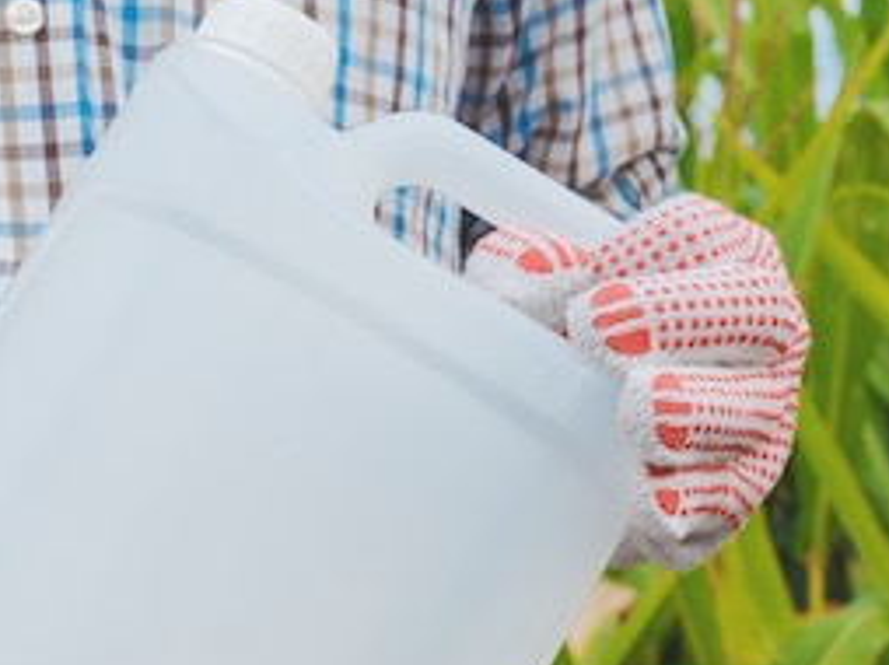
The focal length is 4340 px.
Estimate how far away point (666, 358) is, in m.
1.137
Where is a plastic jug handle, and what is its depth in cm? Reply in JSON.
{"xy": [463, 176], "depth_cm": 121.3}
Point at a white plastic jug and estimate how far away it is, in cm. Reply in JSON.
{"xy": [201, 603], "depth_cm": 110.8}
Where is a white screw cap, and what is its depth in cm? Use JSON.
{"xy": [274, 40], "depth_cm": 114.6}
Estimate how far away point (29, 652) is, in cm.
110.6
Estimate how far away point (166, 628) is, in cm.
110.6
